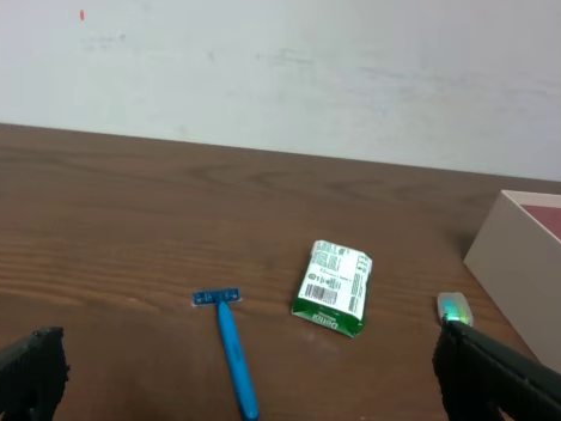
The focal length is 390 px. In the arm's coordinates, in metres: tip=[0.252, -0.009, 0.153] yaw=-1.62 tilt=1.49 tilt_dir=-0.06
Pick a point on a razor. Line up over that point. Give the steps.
Razor: pixel (233, 349)
Spot straight below the gripper: below the image
Gap right in the image ≈ 0.015 m
Gap up in the image ≈ 0.120 m
Image right, in the arm's axes = (cos(yaw), sin(yaw)) = (cos(-1.62), sin(-1.62)) = (-0.049, -0.999)
Image up, in the arm's axes = (-sin(yaw), cos(yaw)) = (0.999, -0.049)
Move = gap right × image right + gap up × image up = 0.015 × (-0.049, -0.999) + 0.120 × (0.999, -0.049) = (0.119, -0.021) m
Goal = tip + move = (0.252, -0.009) + (0.119, -0.021) = (0.371, -0.030) m
Distance to move = √(0.119² + (-0.021)²) = 0.121 m
Lined up already (within 0.02 m)? 0.121 ≥ 0.02, so no
